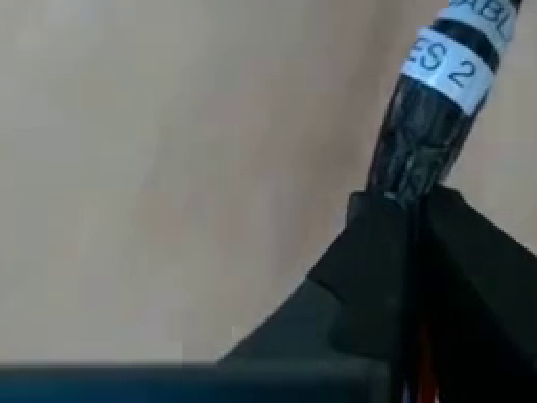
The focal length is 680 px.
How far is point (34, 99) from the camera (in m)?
0.22
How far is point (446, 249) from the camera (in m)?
0.08
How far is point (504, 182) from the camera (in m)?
0.24
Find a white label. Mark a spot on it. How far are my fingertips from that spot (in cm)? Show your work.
Where the fingertips would meet: pixel (409, 230), depth ≈ 10.9 cm
White label: pixel (444, 65), depth ≈ 11.2 cm
Forward = object depth - fingertip depth = 11.2 - 10.9 = 0.3 cm
Right of the fingertips ≈ 0.6 cm
Down from the fingertips ≈ -2.7 cm
Distance = sqrt(forward^2 + right^2 + down^2) = sqrt(0.3^2 + 0.6^2 + (-2.7)^2) = 2.8 cm
